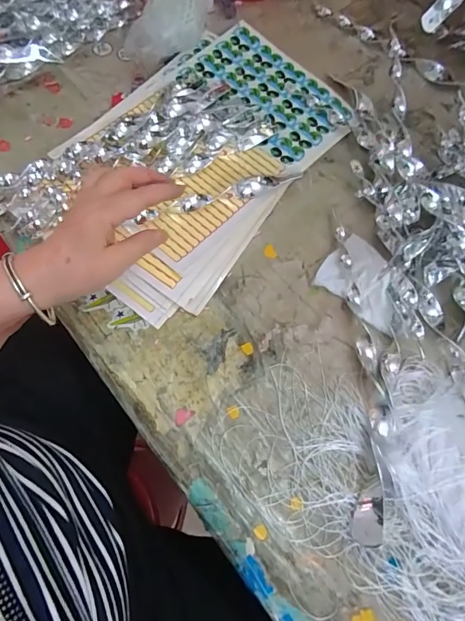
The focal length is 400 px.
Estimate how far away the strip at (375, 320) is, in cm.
39.1
